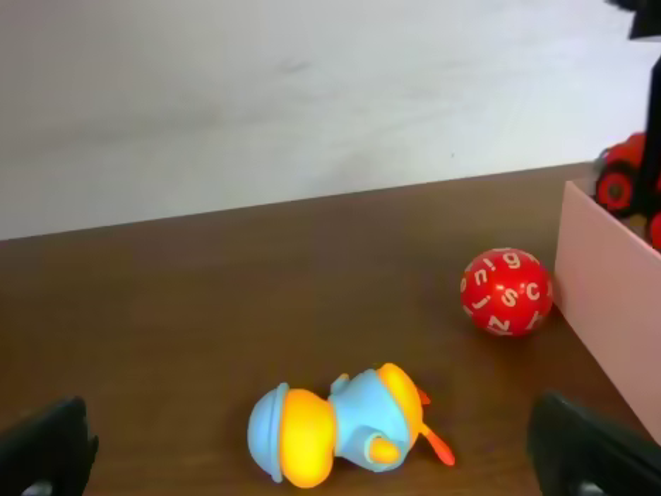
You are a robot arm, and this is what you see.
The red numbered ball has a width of 2.4 inches.
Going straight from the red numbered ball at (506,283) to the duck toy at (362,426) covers 5.8 inches.
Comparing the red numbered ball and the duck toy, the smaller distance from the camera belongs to the duck toy.
